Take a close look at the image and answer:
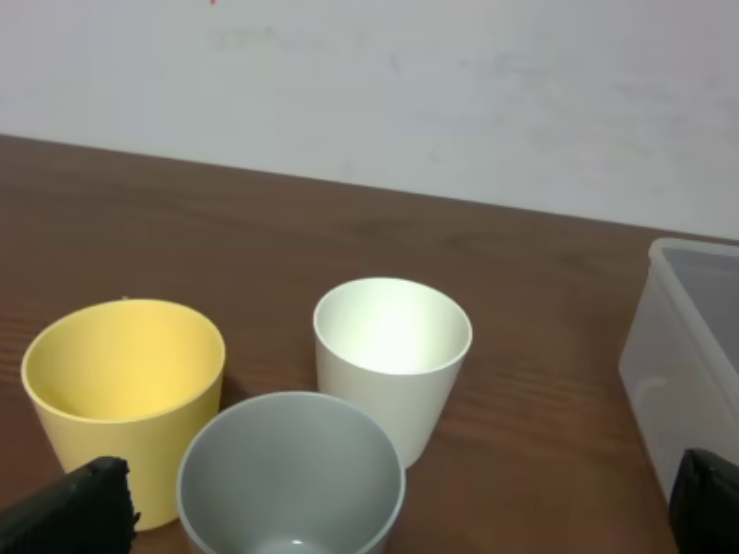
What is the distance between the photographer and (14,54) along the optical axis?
0.58 metres

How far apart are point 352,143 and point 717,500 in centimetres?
54.9

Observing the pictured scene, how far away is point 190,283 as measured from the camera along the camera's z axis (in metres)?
0.43

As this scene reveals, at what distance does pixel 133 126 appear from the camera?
0.61m

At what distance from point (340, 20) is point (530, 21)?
17.6 cm

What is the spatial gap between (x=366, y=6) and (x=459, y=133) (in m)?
0.15

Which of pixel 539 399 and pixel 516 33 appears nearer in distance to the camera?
pixel 539 399

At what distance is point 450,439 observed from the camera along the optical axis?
323 mm

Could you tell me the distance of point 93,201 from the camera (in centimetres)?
52.0

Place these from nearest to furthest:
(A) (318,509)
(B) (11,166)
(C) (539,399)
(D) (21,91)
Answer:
(A) (318,509) → (C) (539,399) → (B) (11,166) → (D) (21,91)

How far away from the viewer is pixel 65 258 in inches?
17.22

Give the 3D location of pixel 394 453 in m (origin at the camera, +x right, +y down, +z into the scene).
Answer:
(0.009, 0.064, 0.205)

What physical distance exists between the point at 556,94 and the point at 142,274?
1.349 feet

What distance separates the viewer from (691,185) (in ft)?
1.90

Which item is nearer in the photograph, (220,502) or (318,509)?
(220,502)

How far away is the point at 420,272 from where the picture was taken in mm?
476

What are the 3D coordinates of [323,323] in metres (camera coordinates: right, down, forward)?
(-0.022, 0.023, 0.279)

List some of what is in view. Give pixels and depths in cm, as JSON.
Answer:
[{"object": "grey cup", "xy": [291, 493], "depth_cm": 24.7}]
